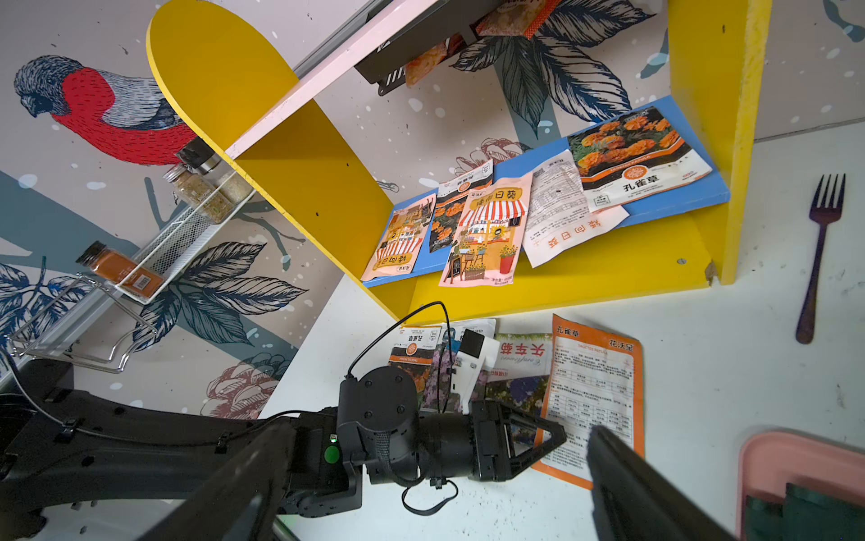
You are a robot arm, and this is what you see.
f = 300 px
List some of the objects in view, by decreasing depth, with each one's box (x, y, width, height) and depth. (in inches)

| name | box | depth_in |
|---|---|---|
| white metal rack | [114, 172, 142, 132] | 23.3 |
| glass spice jar | [164, 165, 69, 59] | 22.8 |
| glass spice jar | [76, 241, 88, 57] | 19.7 |
| snack bag | [405, 33, 60, 54] | 17.7 |
| yellow shelf | [147, 0, 624, 320] | 15.3 |

